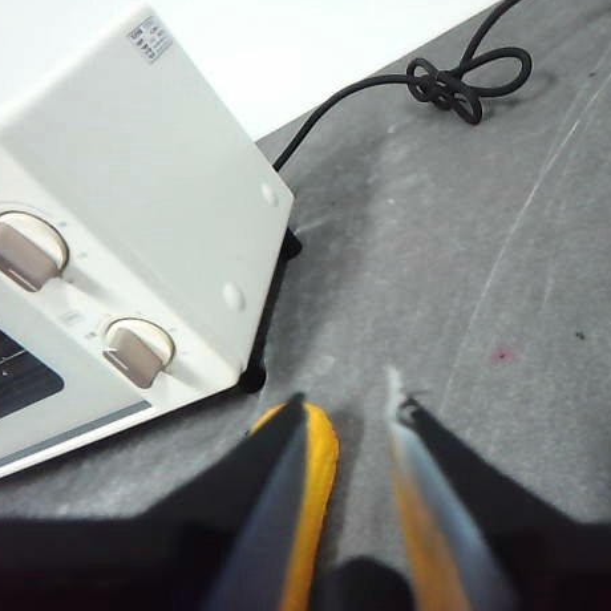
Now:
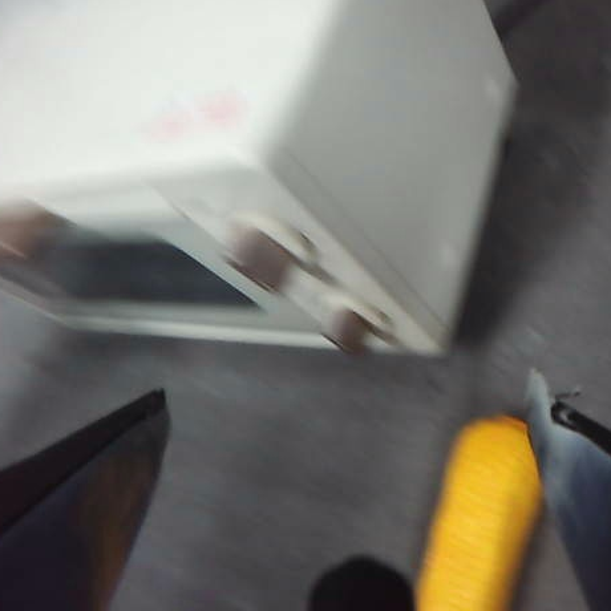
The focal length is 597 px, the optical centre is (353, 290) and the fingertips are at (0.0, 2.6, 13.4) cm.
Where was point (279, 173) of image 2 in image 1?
[11, 149]
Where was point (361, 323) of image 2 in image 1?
[149, 354]
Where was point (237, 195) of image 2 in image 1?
out of view
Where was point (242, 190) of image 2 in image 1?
out of view
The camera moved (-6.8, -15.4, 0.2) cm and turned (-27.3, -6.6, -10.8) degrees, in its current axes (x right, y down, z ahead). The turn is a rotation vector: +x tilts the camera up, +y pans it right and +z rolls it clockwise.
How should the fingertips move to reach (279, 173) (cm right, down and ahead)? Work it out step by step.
In image 1: (11, 149)
Lens distortion: small
Corrected for the turn = (11, 149) rotated by (27.3, 6.6, 10.8) degrees = (81, -276)
Shift in y = -276 - 173 = -449 px
Pixels from centre = -276 - 290 = -566 px
Depth = (focal length * move down - pixels from centre * move ahead) / shift = (597 * (-15.4) - (-566) * 0.2) / (-449) = (-9193.8 - (-113.2)) / (-449) = -9080.6 / (-449) = 20.2 cm
Right of the camera = (x - centre x) * depth / focal length = (279 - 353) * 20.2 / 597 = -2.5 cm
Down from the camera = (y - centre y) * depth / focal length = (173 - 290) * 20.2 / 597 = -4.0 cm
Offset = (right, down, depth) - fingertips = (-2.5, -4.0, 20.2) - (0.0, 2.6, 13.4) = (-2.5, -6.6, 6.8) cm
Between the fingers? no
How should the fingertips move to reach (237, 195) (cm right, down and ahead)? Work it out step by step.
In image 1: out of view, so can't triangulate
Depth ~ 22.1 cm
Right of the camera = (x - centre x) * depth / focal length = (237 - 353) * 22.1 / 597 = -4.3 cm
Down from the camera = (y - centre y) * depth / focal length = (195 - 290) * 22.1 / 597 = -3.5 cm
Offset = (right, down, depth) - fingertips = (-4.3, -3.5, 22.1) - (0.0, 2.6, 13.4) = (-4.3, -6.1, 8.7) cm
Between the fingers? no
